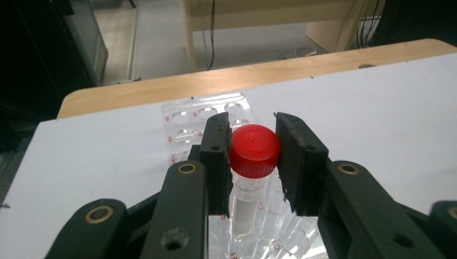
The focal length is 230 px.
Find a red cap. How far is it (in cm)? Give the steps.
Pixel: (255, 147)
Edge pixels: (250, 177), (258, 126)
Size in pixels = sqrt((258 - 250)**2 + (177 - 126)**2) = 52 px
Real size ~ 2.2 cm
Depth = focal length * real size / size in pixels = 230 * 2.2 / 52 = 9.7 cm
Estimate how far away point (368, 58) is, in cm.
47.5
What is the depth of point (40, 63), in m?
0.97
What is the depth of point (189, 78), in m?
0.42
